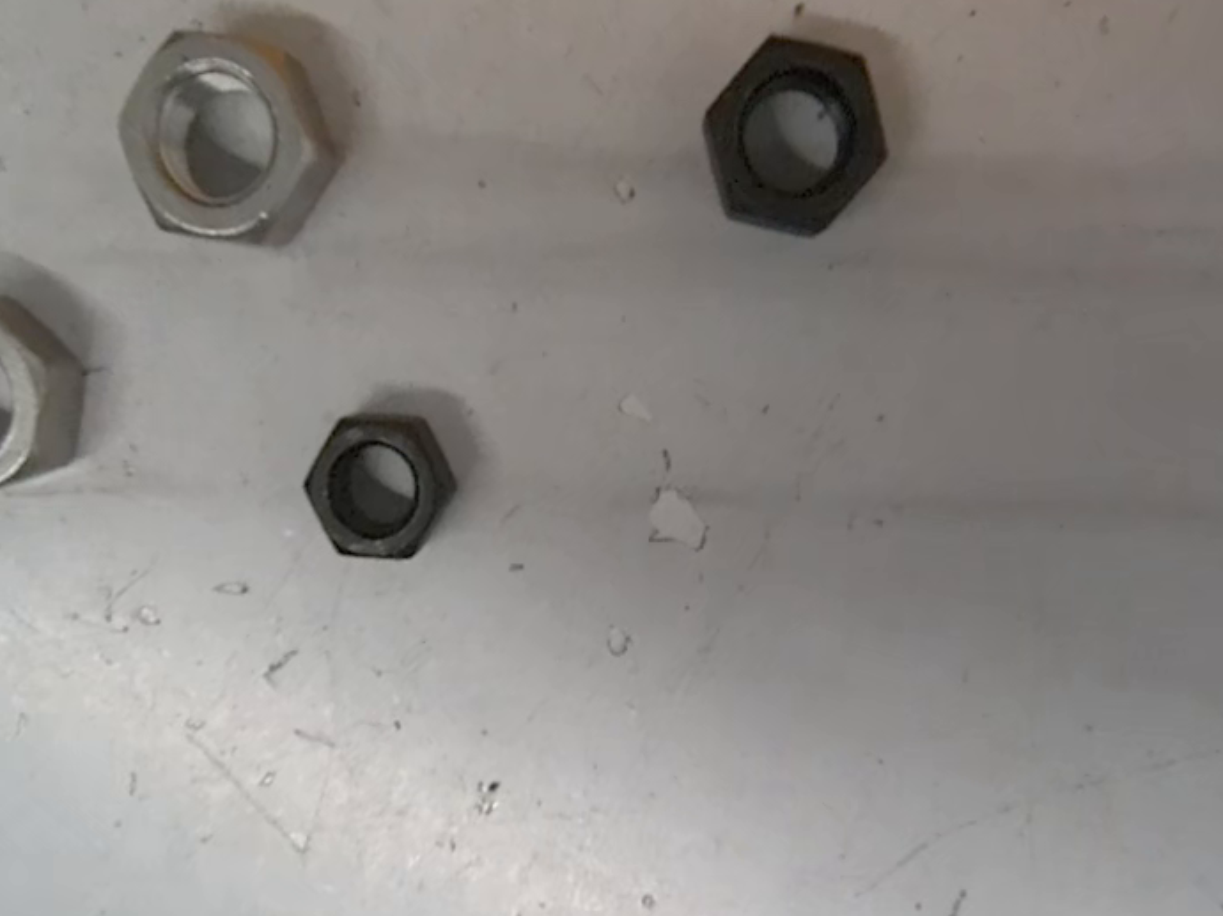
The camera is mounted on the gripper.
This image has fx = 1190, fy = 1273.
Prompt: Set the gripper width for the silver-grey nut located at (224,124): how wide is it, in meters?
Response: 0.028 m.

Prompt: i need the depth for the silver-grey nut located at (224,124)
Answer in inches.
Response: 6.2 in.

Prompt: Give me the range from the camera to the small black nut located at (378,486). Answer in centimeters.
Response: 16.8 cm.

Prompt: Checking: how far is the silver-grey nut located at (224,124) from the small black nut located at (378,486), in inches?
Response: 1.9 in.

